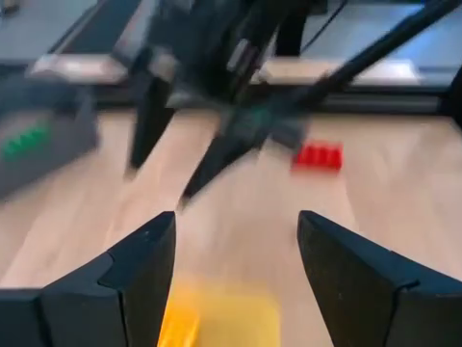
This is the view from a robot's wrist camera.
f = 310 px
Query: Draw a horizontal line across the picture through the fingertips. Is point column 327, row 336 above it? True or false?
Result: False
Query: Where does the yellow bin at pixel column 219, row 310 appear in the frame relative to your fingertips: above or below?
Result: Below
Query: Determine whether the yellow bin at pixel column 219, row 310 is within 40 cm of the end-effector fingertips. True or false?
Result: True
